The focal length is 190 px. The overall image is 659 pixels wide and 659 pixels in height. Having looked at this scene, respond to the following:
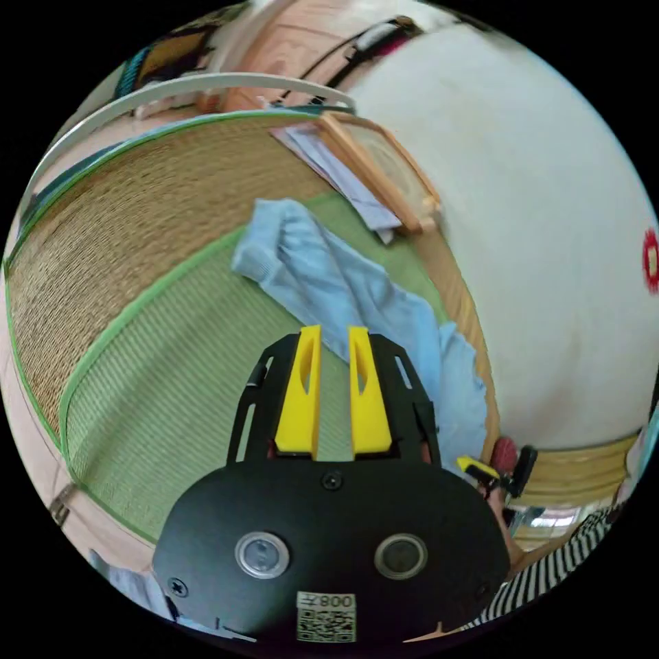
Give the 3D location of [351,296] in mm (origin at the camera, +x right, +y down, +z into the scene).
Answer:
(30, -60, 287)

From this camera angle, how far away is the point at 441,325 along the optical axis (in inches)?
18.49

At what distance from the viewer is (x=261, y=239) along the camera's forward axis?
8.71 inches

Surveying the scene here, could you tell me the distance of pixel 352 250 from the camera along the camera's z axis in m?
0.317

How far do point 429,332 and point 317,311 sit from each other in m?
0.285

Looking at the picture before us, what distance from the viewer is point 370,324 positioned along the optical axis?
1.101ft

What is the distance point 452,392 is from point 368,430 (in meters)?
0.516

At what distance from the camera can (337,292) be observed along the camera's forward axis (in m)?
0.276

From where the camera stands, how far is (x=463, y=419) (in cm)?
48.8

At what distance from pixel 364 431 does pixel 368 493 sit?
2.5cm

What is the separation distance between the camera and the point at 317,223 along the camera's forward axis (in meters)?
0.275

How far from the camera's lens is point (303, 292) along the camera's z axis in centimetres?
25.7

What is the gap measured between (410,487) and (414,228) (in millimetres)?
498

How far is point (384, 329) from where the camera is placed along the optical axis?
35.1 cm

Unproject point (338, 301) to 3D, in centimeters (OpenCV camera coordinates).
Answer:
(0.9, -5.0, 27.8)

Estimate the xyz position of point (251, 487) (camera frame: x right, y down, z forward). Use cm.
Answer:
(-2.4, 4.5, 4.4)

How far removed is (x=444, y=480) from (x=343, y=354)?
0.240m
